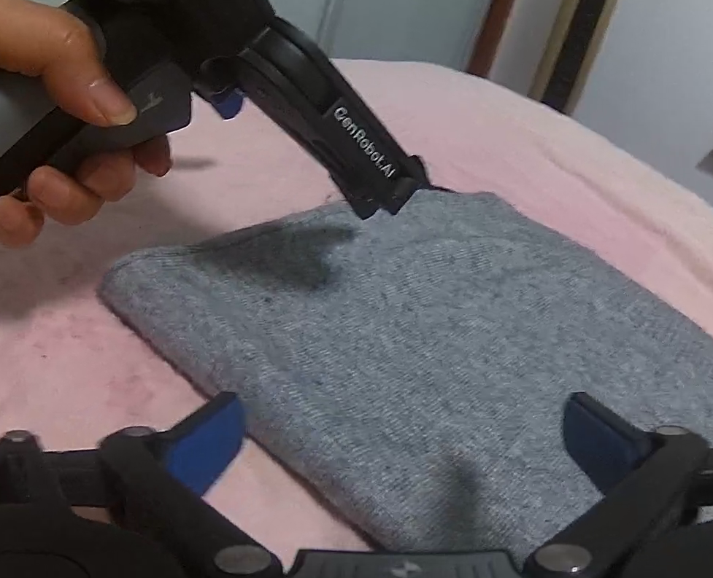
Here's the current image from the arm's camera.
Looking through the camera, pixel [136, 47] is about 14.9 cm away.
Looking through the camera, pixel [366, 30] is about 112.7 cm away.
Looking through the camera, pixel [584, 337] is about 27.9 cm away.
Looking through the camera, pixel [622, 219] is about 50.2 cm away.
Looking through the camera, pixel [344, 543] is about 16.9 cm away.
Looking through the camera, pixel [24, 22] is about 11.5 cm away.
